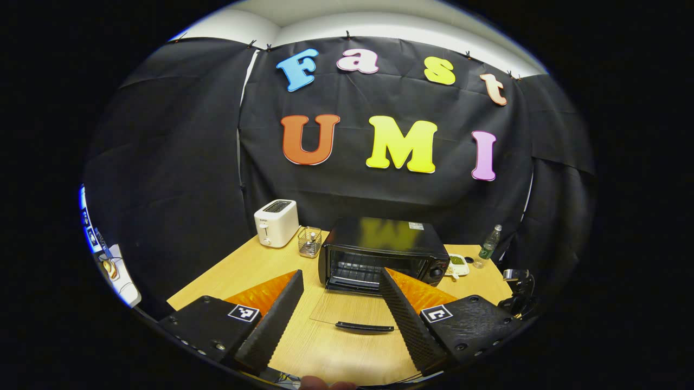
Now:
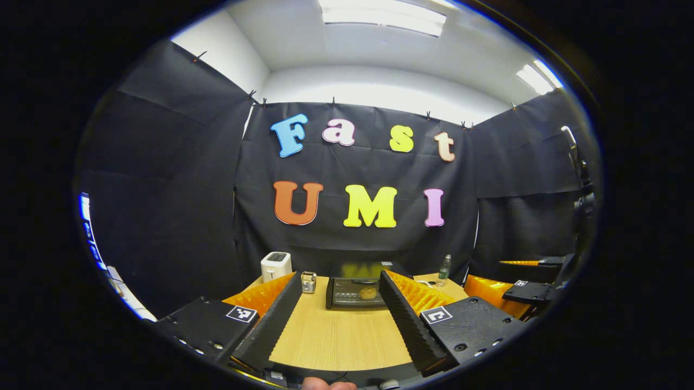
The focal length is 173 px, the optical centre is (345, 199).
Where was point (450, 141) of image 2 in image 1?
[499, 84]
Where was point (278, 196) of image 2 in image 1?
[287, 133]
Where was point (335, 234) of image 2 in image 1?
[355, 177]
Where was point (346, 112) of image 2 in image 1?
[365, 44]
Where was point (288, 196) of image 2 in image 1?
[297, 131]
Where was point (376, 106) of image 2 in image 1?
[402, 39]
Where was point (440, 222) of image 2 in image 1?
[490, 176]
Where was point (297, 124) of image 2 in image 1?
[306, 58]
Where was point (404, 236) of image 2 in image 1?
[444, 187]
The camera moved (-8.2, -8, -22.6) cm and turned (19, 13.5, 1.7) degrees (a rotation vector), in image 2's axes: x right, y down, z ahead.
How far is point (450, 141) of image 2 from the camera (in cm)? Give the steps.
In image 1: (499, 84)
Lens distortion: too large to triangulate
Depth by eye ~ 108.1 cm
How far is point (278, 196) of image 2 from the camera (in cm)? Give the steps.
In image 1: (287, 133)
Lens distortion: too large to triangulate
Depth by eye ~ 99.8 cm
